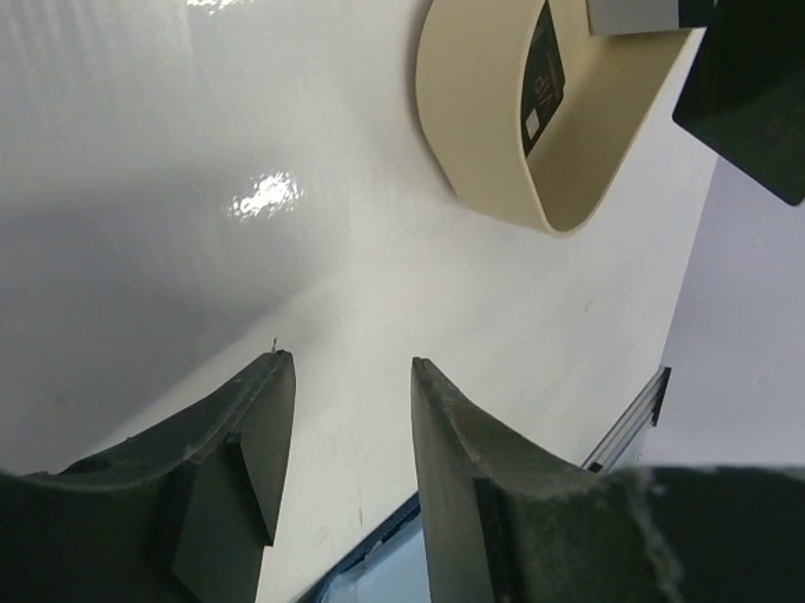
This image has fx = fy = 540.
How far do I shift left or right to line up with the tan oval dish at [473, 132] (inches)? Probably 1.5 in to the right.
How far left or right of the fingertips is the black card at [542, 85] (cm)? Something like 8.0 cm to the right.
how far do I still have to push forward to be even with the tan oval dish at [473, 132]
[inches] 2.7 in more.
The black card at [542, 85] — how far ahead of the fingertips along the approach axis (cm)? 13.8 cm.
